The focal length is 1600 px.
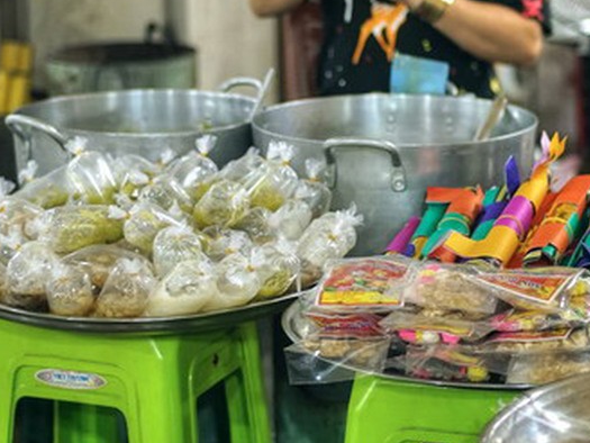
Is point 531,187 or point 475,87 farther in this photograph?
point 475,87

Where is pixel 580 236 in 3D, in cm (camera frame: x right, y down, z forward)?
(41, 2, 231)

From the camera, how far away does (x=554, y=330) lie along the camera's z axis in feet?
6.51

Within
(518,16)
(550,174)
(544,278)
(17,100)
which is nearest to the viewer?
(544,278)

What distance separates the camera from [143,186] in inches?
99.2

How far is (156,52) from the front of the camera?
15.5ft

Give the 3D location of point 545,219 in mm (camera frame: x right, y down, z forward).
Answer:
(359, -2, 2283)

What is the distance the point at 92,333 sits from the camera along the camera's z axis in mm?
2307

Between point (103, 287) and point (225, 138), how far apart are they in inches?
22.1

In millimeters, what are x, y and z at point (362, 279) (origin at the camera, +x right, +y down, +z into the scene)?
(90, 77, 2126)

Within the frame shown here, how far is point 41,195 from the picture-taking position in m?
2.55

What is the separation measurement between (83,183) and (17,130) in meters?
0.35

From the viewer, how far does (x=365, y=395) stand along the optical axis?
2105 millimetres

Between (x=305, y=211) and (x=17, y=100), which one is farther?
(x=17, y=100)

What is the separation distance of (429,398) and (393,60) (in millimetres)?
1290

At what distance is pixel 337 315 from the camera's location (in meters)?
2.06

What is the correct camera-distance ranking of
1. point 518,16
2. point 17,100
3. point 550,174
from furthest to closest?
point 17,100 > point 518,16 > point 550,174

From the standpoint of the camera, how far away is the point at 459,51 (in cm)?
325

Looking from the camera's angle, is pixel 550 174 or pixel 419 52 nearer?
pixel 550 174

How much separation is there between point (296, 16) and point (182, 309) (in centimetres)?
165

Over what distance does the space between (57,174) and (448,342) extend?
84cm

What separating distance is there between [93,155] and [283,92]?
252 centimetres

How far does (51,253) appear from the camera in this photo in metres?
2.30
